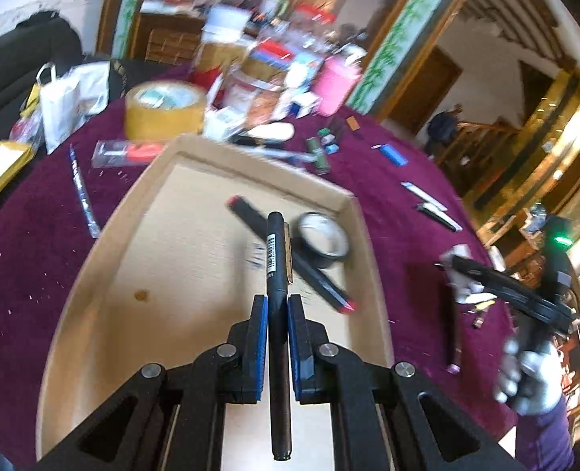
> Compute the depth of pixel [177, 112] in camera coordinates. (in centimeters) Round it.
22
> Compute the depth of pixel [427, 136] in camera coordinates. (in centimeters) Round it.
283
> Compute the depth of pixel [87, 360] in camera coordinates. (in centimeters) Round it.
10
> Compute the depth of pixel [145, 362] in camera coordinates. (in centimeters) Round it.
12
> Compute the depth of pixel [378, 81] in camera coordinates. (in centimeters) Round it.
118
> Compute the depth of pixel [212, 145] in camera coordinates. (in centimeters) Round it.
23
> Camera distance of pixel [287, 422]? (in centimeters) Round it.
8
